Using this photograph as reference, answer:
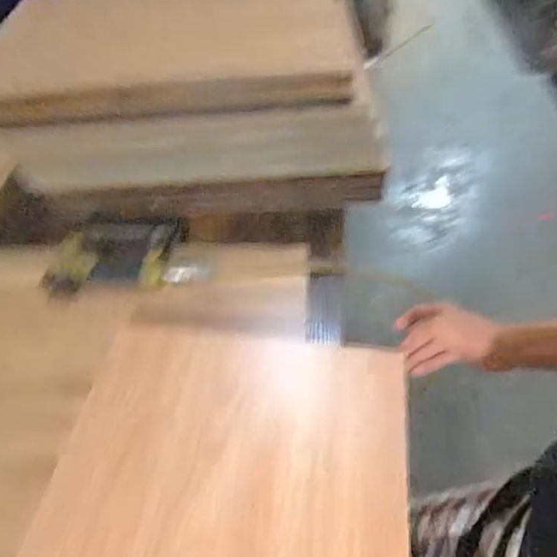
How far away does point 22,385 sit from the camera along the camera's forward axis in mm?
607

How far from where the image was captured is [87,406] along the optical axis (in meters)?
0.547

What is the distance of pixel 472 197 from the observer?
2127 millimetres

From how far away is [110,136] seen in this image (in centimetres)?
68.2

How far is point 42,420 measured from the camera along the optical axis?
1.911 feet

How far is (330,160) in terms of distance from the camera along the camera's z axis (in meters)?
0.732

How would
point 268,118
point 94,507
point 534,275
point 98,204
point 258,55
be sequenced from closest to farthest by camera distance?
point 94,507
point 268,118
point 98,204
point 258,55
point 534,275

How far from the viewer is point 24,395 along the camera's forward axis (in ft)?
1.971

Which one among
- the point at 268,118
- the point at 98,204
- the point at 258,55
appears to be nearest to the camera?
the point at 268,118

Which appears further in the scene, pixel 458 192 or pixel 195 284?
pixel 458 192

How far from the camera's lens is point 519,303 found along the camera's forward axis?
6.782 ft

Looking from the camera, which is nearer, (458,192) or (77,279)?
(77,279)

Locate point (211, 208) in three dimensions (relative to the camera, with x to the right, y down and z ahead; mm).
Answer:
(-110, -115, 785)

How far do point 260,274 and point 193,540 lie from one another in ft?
1.241

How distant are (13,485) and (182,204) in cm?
45.2

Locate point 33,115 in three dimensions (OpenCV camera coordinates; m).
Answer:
(-0.344, -0.229, 0.661)

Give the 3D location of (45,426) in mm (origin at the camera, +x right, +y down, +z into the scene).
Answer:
(-284, 180, 577)

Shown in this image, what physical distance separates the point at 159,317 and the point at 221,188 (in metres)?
0.238

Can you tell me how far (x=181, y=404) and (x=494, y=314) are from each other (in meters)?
1.833

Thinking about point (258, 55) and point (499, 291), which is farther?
point (499, 291)

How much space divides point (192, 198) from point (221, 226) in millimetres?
74

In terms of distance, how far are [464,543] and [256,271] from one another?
17.01 inches

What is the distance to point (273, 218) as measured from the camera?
31.74 inches
